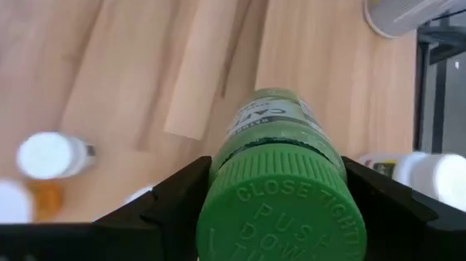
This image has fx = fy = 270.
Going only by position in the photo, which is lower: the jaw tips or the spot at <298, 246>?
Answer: In the photo, the spot at <298, 246> appears lower than the jaw tips.
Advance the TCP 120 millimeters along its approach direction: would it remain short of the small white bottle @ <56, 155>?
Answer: No
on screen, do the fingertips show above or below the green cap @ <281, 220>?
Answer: In the image, the fingertips are above the green cap @ <281, 220>.
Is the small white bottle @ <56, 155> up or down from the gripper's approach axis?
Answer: Move the gripper down.
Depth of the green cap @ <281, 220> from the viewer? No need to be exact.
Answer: Its depth is about 66 millimeters.
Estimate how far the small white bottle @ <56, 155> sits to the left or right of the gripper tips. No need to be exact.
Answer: Close to 150 millimeters left.
